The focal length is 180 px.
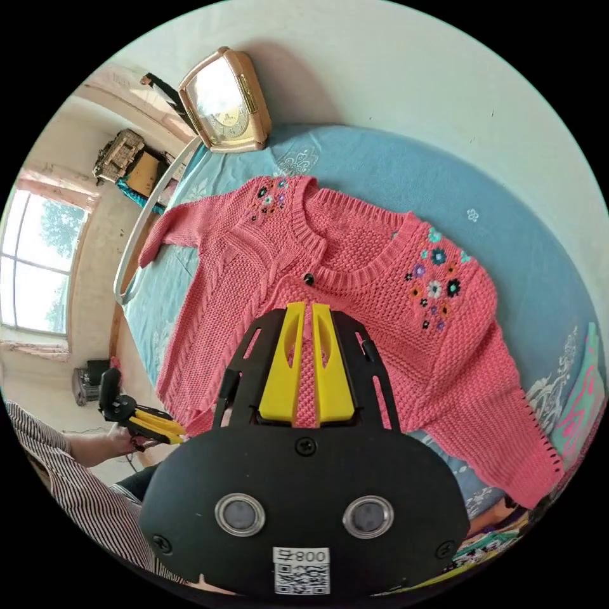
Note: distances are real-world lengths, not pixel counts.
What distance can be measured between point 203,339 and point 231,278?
0.131 m

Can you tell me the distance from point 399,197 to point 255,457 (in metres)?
0.299

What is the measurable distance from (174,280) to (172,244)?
0.410 ft

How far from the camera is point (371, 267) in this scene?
0.678 ft

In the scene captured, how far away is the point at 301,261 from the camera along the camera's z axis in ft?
0.790

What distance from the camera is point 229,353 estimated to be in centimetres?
27.1

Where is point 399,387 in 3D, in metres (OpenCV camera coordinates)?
(0.107, 0.090, 0.178)

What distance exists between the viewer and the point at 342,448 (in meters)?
0.044

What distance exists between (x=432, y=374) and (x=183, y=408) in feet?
1.553

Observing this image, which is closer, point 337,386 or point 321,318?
point 337,386

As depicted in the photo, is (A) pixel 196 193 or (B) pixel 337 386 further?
(A) pixel 196 193

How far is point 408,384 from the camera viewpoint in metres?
0.172

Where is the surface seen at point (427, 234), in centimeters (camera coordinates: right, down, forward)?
(14.4, -9.0, 17.1)

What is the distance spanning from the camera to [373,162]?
219 mm

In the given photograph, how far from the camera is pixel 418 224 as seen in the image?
178 mm

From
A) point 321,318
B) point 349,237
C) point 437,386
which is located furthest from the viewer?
point 349,237

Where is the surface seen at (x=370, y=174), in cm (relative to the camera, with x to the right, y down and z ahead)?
(10.1, -21.2, 22.1)

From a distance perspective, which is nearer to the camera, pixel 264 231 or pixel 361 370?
pixel 361 370

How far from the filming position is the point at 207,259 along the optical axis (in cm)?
30.3

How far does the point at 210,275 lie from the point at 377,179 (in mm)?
330

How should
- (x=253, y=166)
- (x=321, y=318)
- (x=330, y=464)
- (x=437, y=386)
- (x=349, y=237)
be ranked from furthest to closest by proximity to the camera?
(x=253, y=166) > (x=349, y=237) > (x=437, y=386) > (x=321, y=318) > (x=330, y=464)

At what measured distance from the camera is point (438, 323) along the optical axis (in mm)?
166

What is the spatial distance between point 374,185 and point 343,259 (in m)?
0.133
